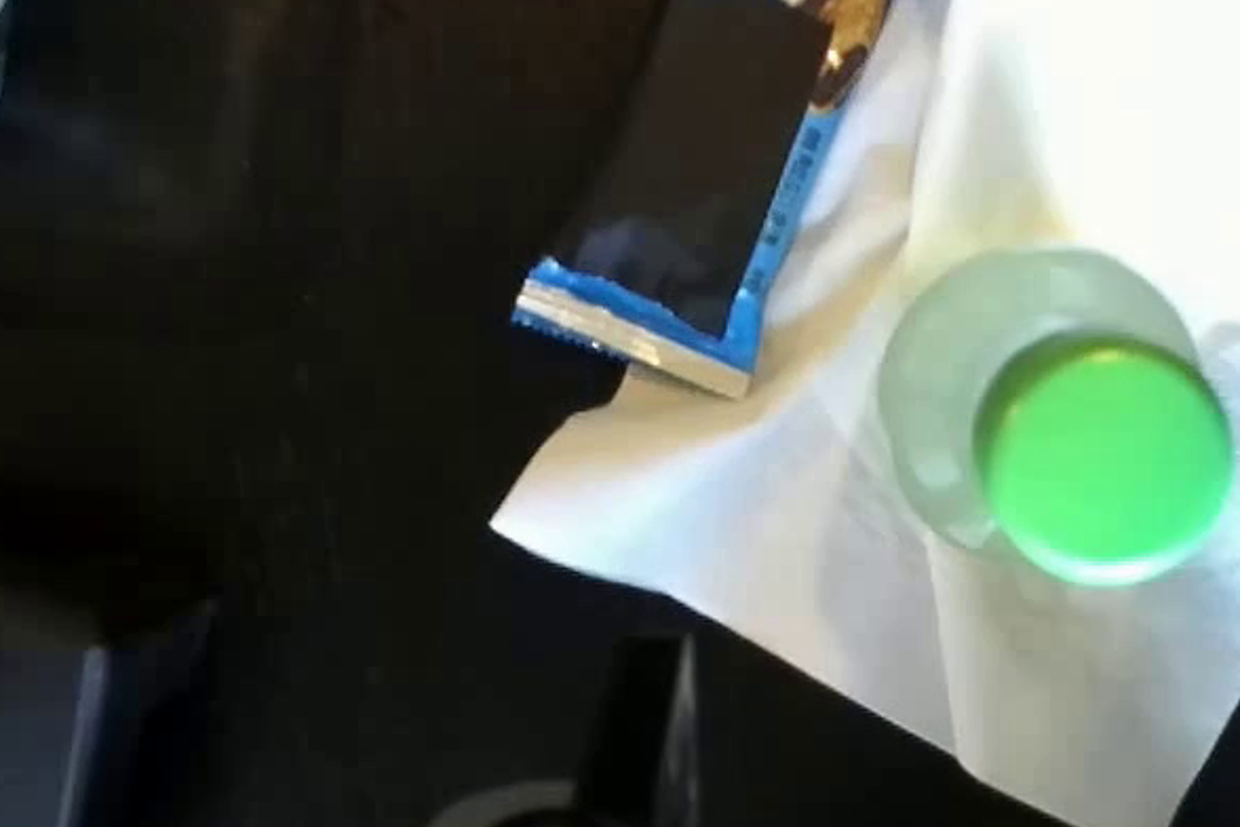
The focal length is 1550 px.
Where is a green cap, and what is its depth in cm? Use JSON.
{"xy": [1099, 427], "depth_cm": 15.4}
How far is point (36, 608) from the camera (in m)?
0.290
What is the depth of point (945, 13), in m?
0.295
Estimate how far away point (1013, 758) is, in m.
0.318
